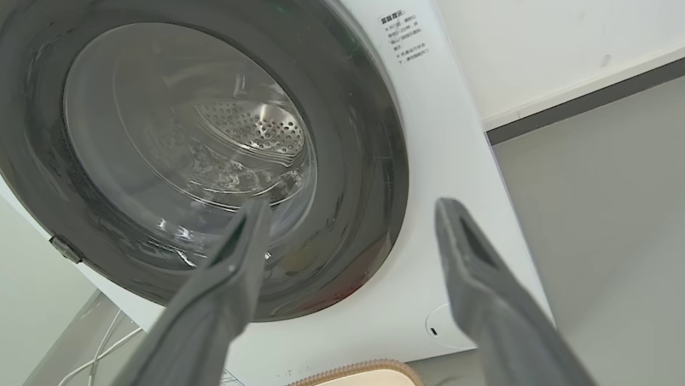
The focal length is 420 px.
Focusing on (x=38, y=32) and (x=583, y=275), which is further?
(x=583, y=275)

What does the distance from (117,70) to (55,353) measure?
4.035 feet

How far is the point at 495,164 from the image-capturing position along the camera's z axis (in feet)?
1.505

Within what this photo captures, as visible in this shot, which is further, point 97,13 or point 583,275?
point 583,275

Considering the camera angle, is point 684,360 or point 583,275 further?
point 583,275

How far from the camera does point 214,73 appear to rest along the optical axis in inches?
18.27

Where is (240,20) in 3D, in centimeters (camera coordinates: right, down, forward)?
(-8.9, -15.0, 36.4)

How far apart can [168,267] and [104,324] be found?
40.94 inches

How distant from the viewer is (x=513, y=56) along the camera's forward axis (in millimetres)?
966

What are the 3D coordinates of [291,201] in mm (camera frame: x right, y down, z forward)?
(-66, 10, 541)

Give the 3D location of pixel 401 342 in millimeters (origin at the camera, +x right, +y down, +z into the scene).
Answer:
(90, 229, 653)

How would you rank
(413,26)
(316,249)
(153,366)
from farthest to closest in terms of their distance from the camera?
1. (316,249)
2. (413,26)
3. (153,366)

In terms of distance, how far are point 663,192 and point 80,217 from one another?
3.067 ft

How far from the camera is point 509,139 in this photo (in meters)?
1.092

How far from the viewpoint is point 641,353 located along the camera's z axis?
1.834ft

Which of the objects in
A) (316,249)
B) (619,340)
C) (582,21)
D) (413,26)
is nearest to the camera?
(413,26)

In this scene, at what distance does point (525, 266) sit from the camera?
531 millimetres

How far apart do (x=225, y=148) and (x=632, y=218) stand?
2.277 feet

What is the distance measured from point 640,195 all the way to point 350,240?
60.9 centimetres

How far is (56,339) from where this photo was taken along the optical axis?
1323 mm

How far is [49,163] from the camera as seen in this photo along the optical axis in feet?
1.667

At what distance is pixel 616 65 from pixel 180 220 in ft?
3.233

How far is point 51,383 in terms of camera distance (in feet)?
4.146
